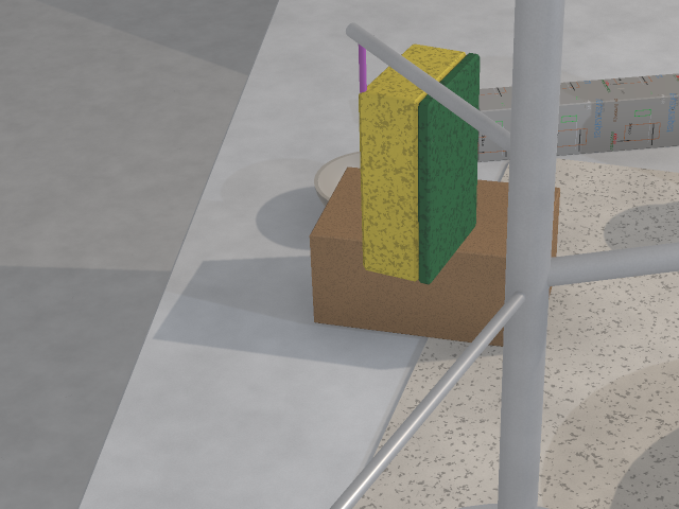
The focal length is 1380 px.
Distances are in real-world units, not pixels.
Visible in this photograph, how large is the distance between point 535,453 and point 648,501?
0.565ft

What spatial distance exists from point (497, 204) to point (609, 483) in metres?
0.210

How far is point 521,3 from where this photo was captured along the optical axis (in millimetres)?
498

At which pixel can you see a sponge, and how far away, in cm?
[418,167], 63.6 cm

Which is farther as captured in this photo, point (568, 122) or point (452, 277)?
point (568, 122)

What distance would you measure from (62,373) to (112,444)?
126.7 cm

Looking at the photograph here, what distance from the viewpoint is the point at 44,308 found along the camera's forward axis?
7.206ft

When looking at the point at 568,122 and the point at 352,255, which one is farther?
the point at 568,122

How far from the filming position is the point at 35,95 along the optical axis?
113.01 inches

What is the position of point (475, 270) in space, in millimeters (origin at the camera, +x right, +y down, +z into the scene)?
(84, 10, 851)

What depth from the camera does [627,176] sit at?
1058 millimetres

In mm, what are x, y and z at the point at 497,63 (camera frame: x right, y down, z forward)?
(142, -173, 1249)

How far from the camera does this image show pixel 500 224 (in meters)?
0.872

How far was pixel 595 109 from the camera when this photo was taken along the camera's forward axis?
1.076 meters

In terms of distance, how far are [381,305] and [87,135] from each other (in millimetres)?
1916

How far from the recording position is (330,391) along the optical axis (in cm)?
84.8

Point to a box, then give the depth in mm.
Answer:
(613, 115), 1081 mm

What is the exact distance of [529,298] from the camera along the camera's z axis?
56.2cm
